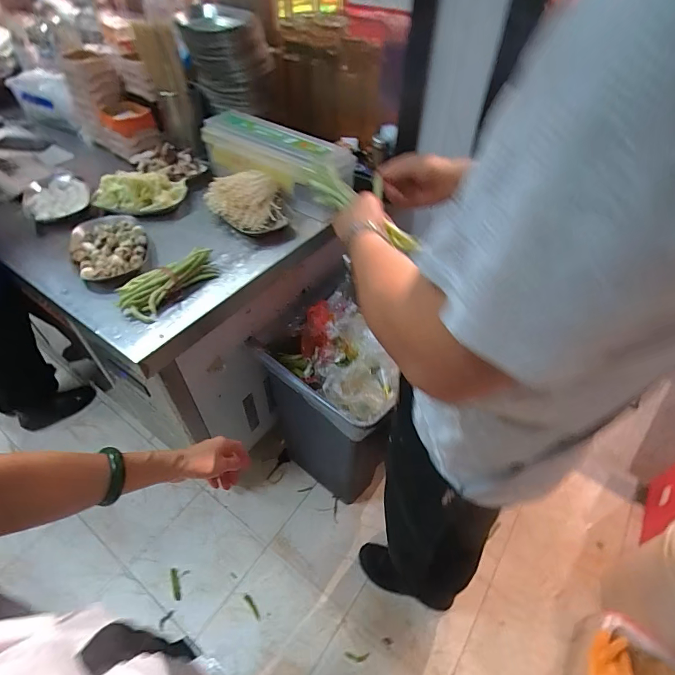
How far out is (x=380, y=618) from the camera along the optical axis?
44.42 inches

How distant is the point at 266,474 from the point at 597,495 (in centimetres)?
113.7

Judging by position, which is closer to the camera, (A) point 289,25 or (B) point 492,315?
(B) point 492,315

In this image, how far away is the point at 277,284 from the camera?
992 mm

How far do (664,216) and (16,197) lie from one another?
1.35 meters

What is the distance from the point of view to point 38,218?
99.2 cm

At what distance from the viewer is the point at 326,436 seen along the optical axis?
56.13 inches

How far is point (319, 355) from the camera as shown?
1.03 metres

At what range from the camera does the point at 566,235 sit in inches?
7.69

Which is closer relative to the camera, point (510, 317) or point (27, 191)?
point (510, 317)

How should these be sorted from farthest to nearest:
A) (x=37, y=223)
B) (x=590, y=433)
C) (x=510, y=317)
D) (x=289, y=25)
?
1. (x=289, y=25)
2. (x=37, y=223)
3. (x=590, y=433)
4. (x=510, y=317)

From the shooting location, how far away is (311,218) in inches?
42.32

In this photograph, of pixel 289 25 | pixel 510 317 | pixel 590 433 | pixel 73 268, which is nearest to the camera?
pixel 510 317

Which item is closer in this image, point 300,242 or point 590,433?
point 590,433

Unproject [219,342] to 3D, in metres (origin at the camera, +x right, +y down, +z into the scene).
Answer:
(-0.272, 0.011, 0.918)

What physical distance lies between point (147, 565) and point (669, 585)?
4.604ft

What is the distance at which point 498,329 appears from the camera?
0.23m

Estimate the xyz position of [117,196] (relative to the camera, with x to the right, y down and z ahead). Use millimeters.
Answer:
(-557, -358, 1009)

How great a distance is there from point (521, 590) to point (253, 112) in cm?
160.4

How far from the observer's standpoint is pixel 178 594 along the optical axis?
1165 mm

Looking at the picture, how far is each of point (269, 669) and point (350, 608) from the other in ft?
0.84

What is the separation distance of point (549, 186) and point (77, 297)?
900 mm

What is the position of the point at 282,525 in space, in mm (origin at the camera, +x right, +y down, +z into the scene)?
(-180, 614, 1300)
